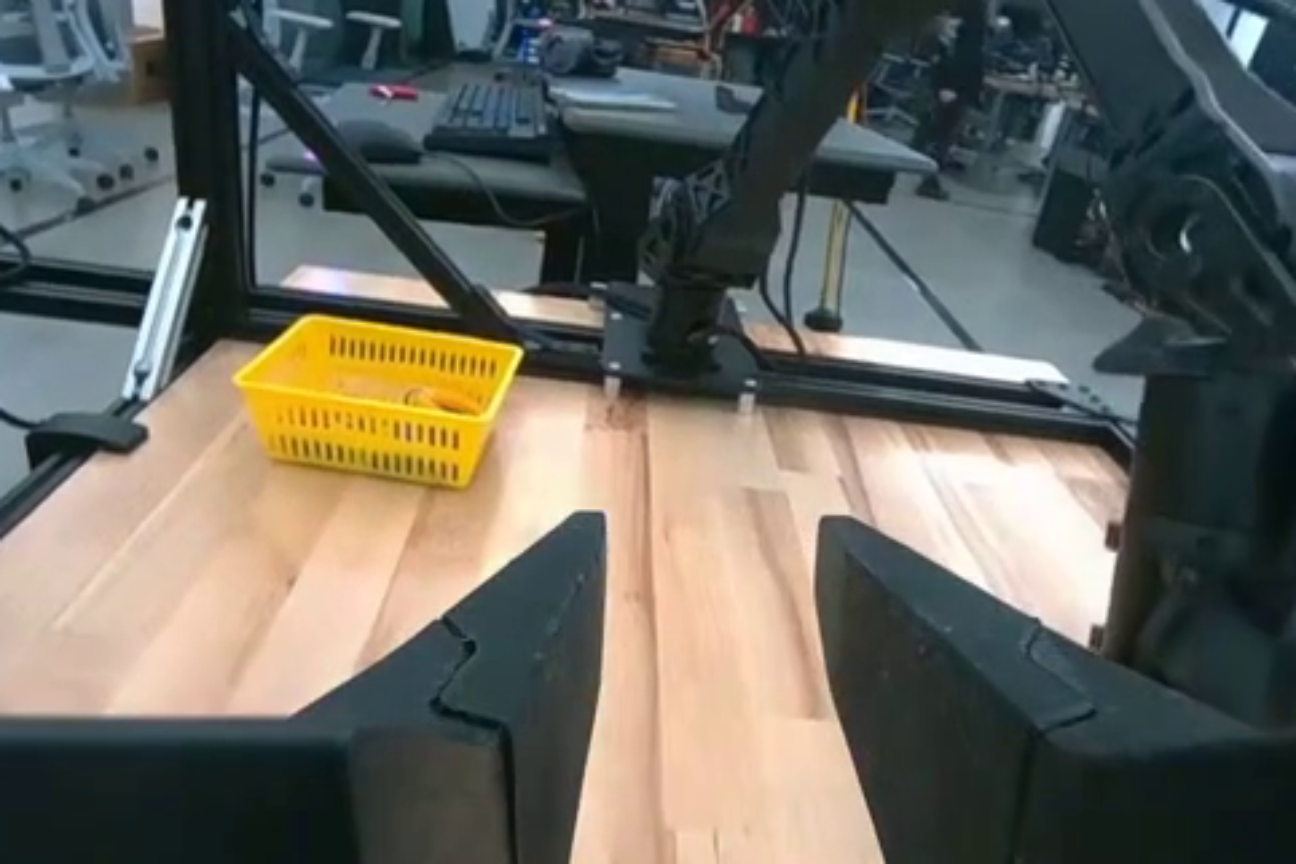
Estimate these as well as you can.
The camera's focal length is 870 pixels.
width of the yellow tray in mm? A rough figure will do. 156 millimetres.
